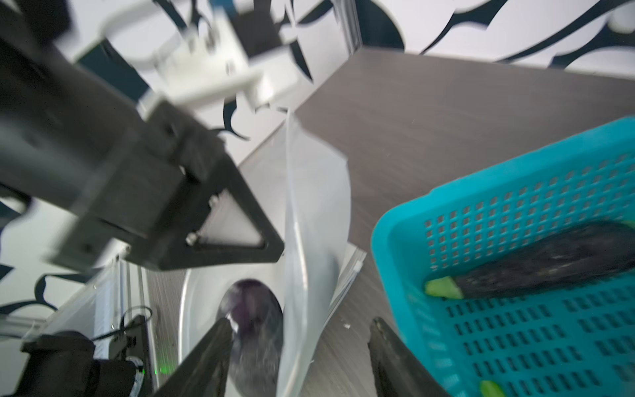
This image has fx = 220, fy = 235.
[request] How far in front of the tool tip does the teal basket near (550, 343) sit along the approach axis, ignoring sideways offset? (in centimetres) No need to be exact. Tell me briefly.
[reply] Roughly 6cm ahead of the tips.
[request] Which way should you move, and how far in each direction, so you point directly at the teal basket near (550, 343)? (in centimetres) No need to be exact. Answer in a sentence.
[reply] Move 21cm right and 10cm down to align with the teal basket near (550, 343).
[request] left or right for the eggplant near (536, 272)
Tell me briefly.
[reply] From what I can see, right.
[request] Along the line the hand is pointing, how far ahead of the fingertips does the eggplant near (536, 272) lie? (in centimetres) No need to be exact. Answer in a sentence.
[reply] The eggplant near (536, 272) is 8cm ahead.
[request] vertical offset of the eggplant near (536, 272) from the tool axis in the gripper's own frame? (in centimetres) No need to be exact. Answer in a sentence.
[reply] The up/down offset of the eggplant near (536, 272) from the tool axis, in the tool frame, is 5cm down.
